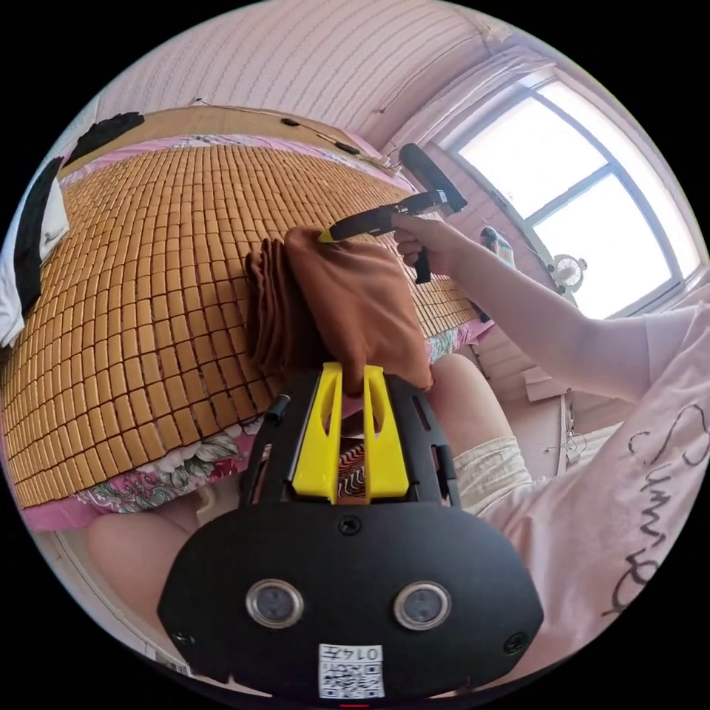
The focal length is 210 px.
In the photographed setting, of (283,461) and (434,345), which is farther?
(434,345)

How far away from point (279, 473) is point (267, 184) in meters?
0.60

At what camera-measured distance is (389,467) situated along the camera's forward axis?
66 millimetres

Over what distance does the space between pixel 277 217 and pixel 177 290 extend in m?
0.26

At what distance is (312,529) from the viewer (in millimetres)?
44

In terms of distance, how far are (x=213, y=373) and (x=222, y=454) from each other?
0.315ft

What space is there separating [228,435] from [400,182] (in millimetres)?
1421

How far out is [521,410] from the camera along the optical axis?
4.164 feet

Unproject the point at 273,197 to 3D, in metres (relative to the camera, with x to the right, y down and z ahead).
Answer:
(-0.195, -0.381, 0.372)

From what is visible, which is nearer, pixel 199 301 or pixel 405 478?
pixel 405 478

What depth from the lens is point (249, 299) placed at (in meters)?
0.26

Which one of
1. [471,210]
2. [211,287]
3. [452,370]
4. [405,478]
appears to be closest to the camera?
[405,478]

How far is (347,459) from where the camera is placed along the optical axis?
1.324ft

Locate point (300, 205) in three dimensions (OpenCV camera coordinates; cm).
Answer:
(-13.5, -37.3, 40.7)

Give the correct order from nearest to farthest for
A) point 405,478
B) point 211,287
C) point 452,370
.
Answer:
point 405,478, point 211,287, point 452,370

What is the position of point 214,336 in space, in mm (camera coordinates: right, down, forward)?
(-180, -31, 225)

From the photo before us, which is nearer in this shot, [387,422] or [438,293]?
[387,422]

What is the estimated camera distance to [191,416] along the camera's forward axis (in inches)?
7.16

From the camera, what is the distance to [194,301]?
220mm

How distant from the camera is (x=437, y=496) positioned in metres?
0.06

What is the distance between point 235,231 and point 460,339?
0.62 m

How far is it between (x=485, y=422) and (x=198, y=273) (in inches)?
20.39

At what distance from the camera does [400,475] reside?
64mm
